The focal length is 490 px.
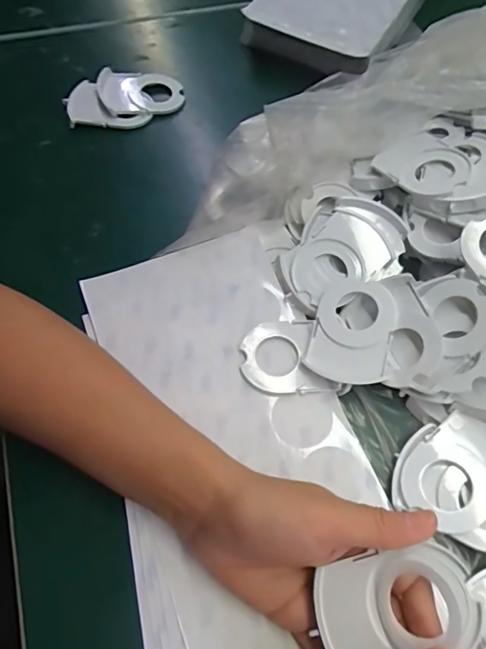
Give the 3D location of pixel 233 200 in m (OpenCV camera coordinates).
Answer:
(-0.007, -0.100, 0.394)

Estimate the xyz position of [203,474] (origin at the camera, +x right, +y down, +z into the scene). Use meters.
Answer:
(-0.020, 0.078, 0.258)

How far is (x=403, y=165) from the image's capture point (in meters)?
0.380

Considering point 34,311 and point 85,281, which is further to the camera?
point 85,281

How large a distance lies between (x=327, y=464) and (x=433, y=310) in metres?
0.126

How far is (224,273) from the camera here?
37.5 cm

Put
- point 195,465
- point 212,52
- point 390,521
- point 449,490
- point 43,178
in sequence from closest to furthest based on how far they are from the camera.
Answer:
point 390,521 < point 195,465 < point 449,490 < point 43,178 < point 212,52

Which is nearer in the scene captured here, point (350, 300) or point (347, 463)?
point (347, 463)

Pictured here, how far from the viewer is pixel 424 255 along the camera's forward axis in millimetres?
365

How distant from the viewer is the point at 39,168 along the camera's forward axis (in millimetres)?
436

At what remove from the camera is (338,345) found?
0.337 m

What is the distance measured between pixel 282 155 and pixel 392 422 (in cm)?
20.5

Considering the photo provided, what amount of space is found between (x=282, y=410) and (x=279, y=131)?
210mm

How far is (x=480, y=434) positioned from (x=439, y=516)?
0.059 m

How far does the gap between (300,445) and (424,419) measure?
8.6cm

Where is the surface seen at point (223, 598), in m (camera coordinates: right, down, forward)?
(-0.010, 0.151, 0.276)

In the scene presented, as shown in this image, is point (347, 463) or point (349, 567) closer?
point (349, 567)

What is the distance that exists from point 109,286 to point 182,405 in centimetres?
10.7

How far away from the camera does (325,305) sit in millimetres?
351

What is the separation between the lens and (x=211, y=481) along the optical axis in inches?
10.06

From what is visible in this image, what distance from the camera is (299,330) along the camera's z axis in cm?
35.2

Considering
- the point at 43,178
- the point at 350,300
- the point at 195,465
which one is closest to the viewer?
the point at 195,465

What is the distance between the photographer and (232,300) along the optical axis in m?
0.364
